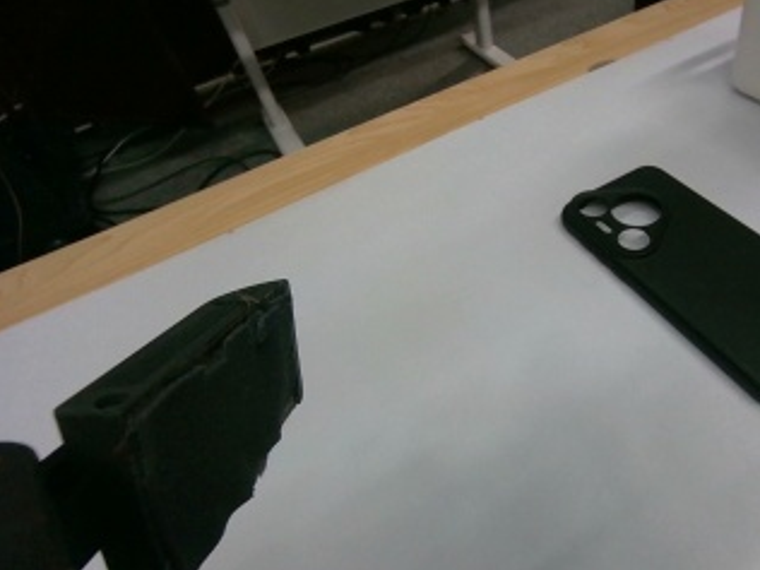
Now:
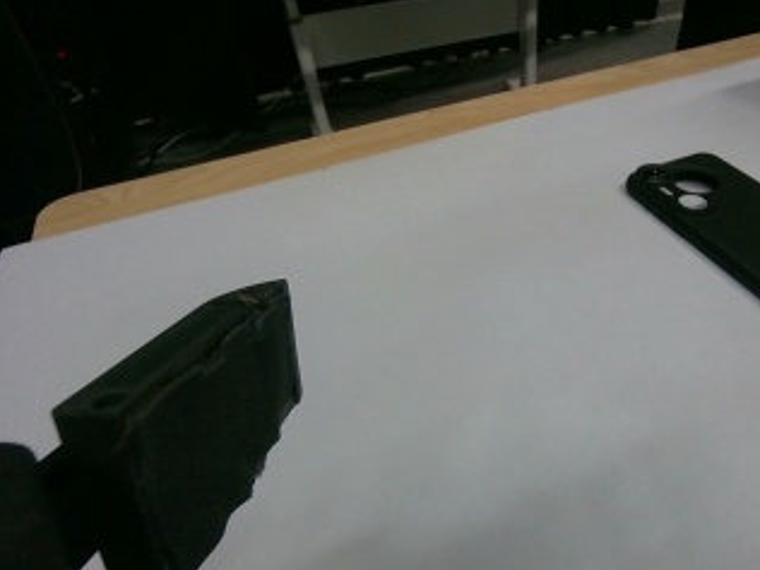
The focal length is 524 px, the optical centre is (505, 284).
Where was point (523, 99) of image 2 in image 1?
[456, 102]
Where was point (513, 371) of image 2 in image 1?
[438, 490]
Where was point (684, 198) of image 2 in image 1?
[623, 234]
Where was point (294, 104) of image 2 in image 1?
[239, 90]
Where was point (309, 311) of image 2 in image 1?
hidden
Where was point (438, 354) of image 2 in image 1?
[357, 476]
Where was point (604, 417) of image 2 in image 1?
[539, 541]
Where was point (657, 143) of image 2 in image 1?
[597, 153]
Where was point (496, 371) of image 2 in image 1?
[420, 492]
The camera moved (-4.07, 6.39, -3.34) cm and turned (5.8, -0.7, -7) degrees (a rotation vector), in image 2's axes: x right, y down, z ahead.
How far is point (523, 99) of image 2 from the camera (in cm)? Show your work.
In image 1: (456, 102)
Lens distortion: small
Without the rotation = (456, 102) rotated by (-5.8, 0.7, 7) degrees = (482, 156)
Parallax in y = 156 - 99 = 57 px
Pixels from centre = 156 - 284 = -128 px
Depth = (focal length × move down - pixels from centre × move ahead) / parallax = (524 × 6.39 - (-128) × (-3.34)) / 57 = (3348.36 - 427.52) / 57 = 2920.84 / 57 = 51.2 cm
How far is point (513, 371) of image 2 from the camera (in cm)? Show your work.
In image 1: (438, 490)
Lens distortion: small
Without the rotation = (438, 490) rotated by (-5.8, 0.7, 7) degrees = (413, 543)
Parallax in y = 543 - 371 = 172 px
Pixels from centre = 543 - 284 = 259 px
Depth = (focal length × move down - pixels from centre × move ahead) / parallax = (524 × 6.39 - 259 × (-3.34)) / 172 = (3348.36 - (-865.06)) / 172 = 4213.42 / 172 = 24.5 cm
